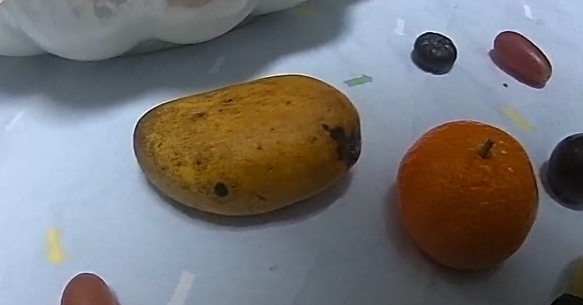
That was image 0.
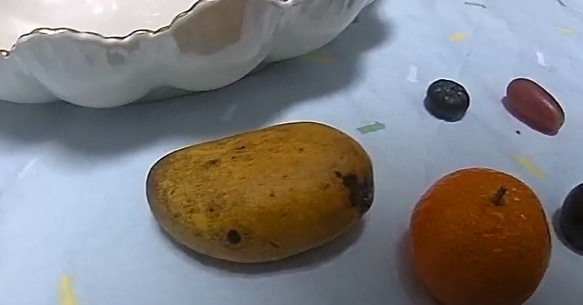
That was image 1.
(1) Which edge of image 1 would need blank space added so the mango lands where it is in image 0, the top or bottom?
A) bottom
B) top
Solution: A
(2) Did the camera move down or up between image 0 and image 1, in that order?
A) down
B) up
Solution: B
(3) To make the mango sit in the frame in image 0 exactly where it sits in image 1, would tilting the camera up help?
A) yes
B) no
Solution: A
